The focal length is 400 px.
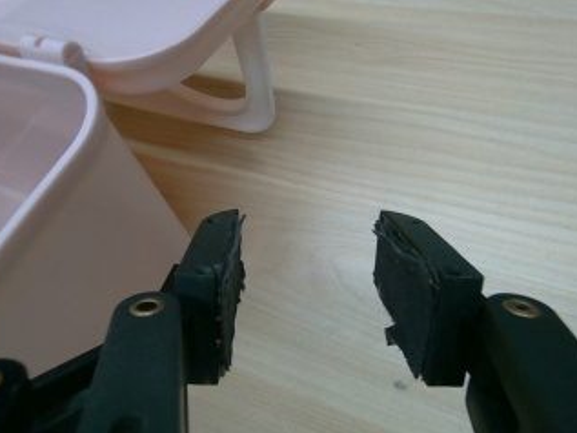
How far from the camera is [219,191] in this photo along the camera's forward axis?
0.800 ft

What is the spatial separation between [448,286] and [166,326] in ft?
0.160

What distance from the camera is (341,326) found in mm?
194

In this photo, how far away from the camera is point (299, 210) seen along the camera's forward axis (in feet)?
0.756

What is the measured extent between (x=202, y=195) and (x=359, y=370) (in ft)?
0.441

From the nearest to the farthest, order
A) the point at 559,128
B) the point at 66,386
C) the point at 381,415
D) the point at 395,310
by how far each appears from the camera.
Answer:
the point at 66,386 < the point at 395,310 < the point at 381,415 < the point at 559,128

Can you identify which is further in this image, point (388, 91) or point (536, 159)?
point (388, 91)

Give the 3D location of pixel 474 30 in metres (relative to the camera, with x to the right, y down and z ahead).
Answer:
(0.132, -0.133, 0.285)

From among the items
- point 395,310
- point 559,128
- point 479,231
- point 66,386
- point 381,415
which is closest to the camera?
point 66,386

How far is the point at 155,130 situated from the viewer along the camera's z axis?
277 mm

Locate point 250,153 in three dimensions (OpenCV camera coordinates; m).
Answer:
(-0.025, -0.041, 0.256)

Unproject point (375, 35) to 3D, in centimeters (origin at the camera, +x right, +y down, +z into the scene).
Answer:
(6.5, -13.5, 29.6)

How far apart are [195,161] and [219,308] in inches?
7.82

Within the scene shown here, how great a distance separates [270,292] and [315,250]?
0.034m

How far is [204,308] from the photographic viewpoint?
0.073 m

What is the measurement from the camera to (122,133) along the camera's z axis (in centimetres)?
28.1

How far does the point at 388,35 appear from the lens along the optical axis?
294 mm

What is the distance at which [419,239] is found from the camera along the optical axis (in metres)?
0.085

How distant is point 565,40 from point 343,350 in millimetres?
253

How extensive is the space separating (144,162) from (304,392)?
177 millimetres

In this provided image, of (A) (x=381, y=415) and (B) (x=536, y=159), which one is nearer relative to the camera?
(A) (x=381, y=415)

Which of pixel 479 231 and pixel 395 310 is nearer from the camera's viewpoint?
pixel 395 310

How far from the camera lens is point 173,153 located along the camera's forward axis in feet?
0.865
